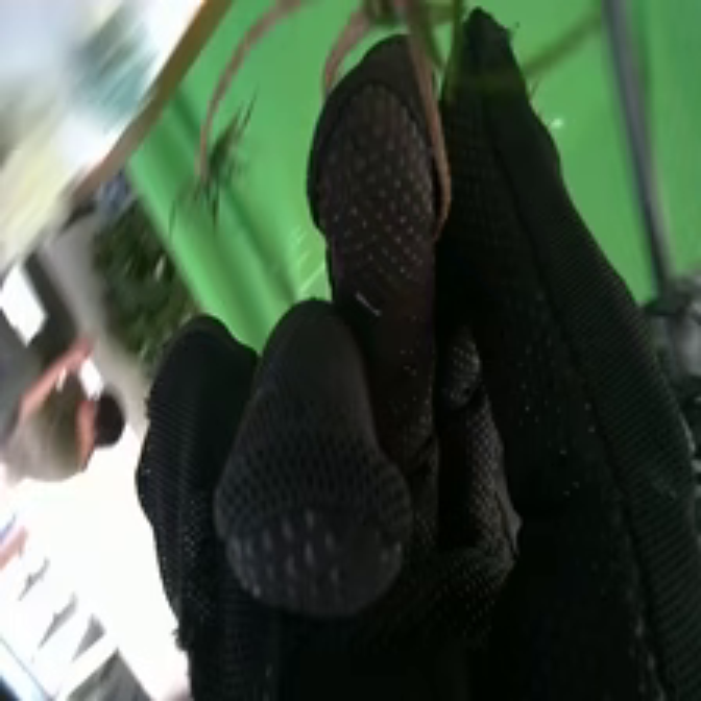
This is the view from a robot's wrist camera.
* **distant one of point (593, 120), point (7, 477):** point (7, 477)
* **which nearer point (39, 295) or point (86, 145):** point (86, 145)
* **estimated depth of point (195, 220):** 1.32 m
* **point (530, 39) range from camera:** 1.01 m
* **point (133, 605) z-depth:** 2.89 m
